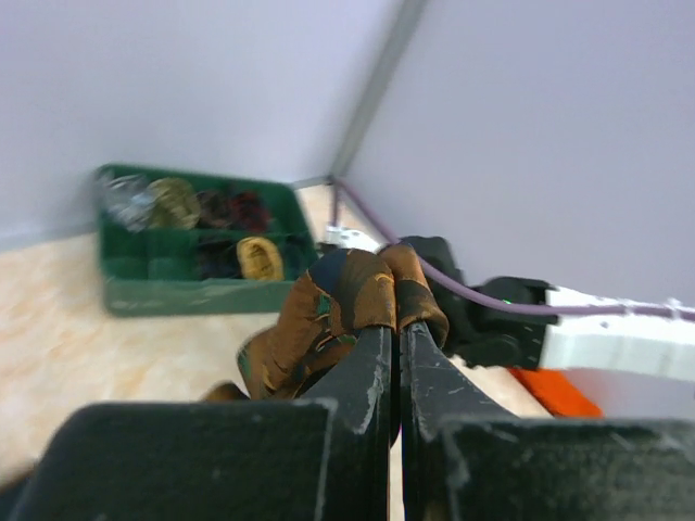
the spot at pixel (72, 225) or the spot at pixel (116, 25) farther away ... The spot at pixel (72, 225)
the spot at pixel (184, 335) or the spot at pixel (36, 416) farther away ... The spot at pixel (184, 335)
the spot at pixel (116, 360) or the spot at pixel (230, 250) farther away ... The spot at pixel (230, 250)
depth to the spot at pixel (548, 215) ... 79.0 centimeters
